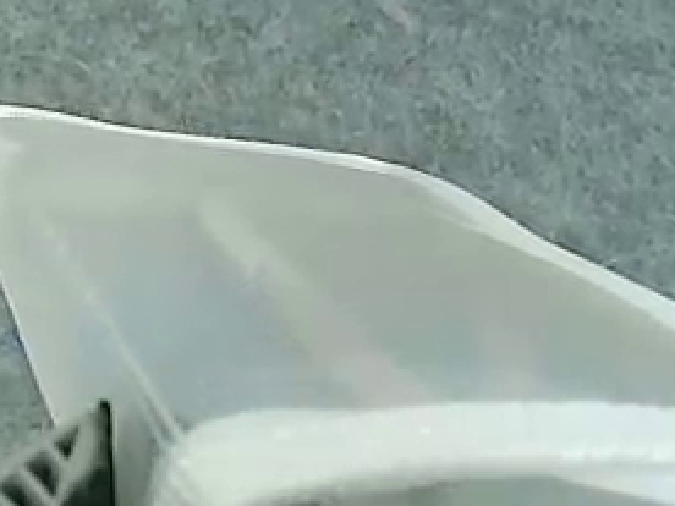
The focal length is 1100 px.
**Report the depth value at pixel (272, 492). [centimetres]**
roughly 11.1 cm

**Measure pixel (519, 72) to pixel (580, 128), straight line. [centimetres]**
roughly 2.5 cm

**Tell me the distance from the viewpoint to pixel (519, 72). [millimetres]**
roughly 346 mm

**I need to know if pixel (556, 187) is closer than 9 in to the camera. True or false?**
false

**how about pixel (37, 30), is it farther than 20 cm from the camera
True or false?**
true

